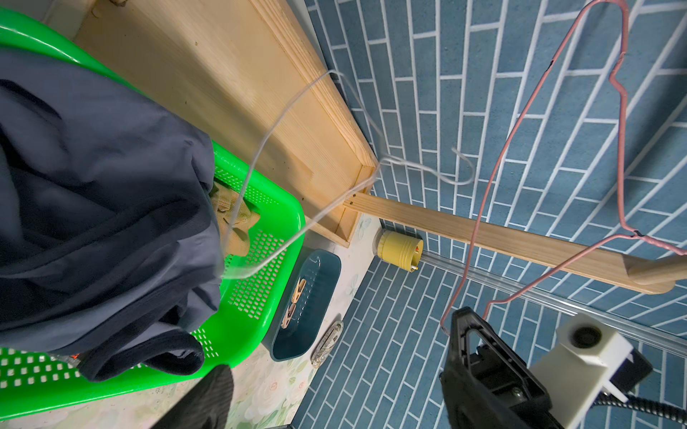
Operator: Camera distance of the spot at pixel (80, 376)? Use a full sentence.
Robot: Measured from the camera, the spot at pixel (80, 376) is 231 millimetres away.
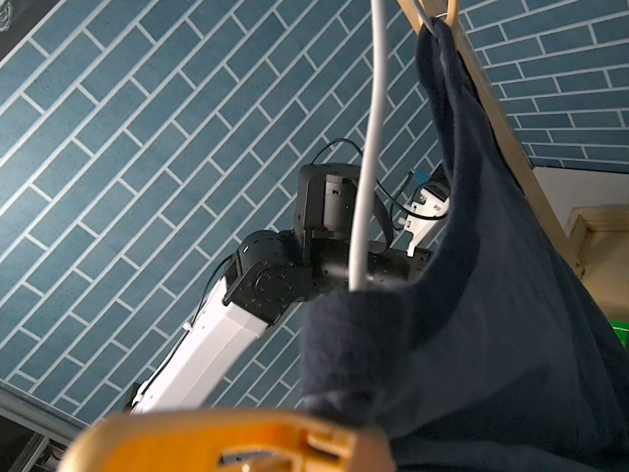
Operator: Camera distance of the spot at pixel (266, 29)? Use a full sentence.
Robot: Measured from the camera, the spot at pixel (266, 29) is 692 millimetres away.
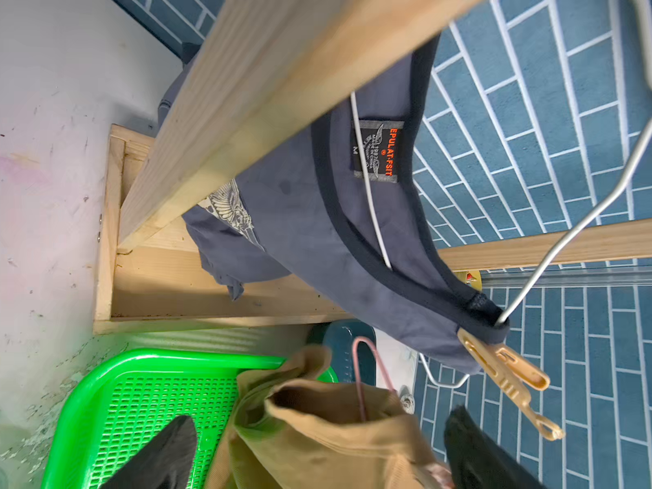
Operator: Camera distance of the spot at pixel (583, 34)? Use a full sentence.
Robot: Measured from the camera, the spot at pixel (583, 34) is 320 millimetres away.
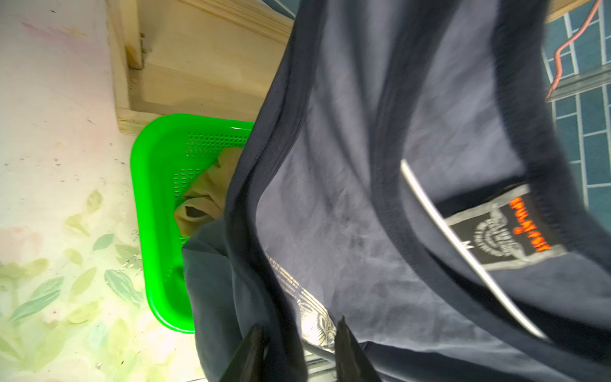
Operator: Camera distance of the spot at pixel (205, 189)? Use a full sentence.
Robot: Measured from the camera, the spot at pixel (205, 189) is 332 millimetres away.
